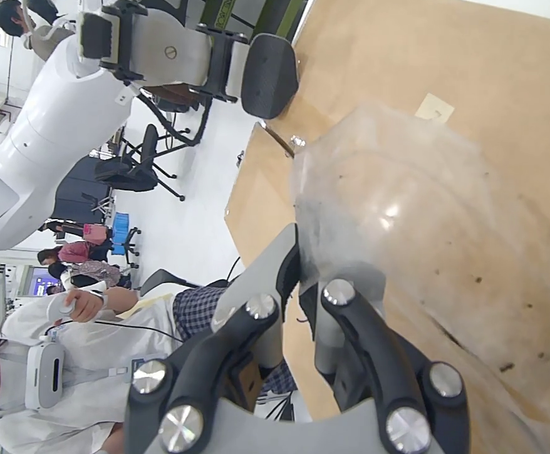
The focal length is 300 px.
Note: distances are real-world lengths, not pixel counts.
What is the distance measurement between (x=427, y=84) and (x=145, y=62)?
189 millimetres

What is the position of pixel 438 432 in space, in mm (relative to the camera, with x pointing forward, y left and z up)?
(57, -34, -43)

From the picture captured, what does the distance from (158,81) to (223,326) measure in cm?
21.2

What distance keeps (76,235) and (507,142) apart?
4876mm

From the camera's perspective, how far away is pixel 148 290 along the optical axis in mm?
1114

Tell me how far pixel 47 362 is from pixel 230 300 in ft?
2.949

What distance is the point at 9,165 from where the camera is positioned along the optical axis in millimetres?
366

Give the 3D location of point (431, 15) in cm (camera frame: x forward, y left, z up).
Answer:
(13.9, -7.9, 10.9)

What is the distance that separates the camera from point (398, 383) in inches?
2.49

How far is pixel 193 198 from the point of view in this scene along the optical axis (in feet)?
8.723

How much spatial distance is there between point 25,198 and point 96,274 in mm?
3800

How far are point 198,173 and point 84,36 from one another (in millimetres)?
2598

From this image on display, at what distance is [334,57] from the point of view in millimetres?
202

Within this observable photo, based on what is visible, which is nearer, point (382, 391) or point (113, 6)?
point (382, 391)

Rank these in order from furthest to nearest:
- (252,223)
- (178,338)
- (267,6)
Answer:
(267,6) > (178,338) > (252,223)

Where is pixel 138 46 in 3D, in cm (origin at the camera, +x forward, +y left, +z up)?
(20.5, 9.4, 12.2)

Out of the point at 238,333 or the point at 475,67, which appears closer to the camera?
the point at 238,333

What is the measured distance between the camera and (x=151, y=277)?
44.54 inches

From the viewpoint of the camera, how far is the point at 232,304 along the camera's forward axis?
90 mm

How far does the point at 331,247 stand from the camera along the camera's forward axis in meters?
0.101

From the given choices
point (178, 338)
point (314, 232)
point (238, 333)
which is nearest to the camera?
point (238, 333)

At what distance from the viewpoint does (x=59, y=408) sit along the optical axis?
763 mm

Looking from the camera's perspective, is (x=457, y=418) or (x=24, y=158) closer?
(x=457, y=418)
